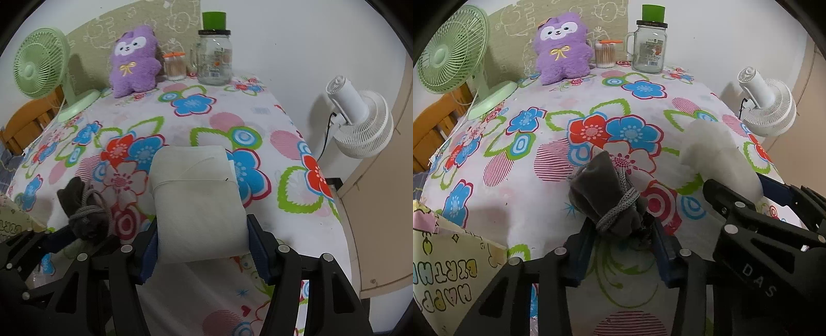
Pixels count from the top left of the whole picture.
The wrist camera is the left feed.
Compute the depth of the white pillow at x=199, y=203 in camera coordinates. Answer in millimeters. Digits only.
104

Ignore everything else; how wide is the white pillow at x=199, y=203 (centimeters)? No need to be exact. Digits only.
6

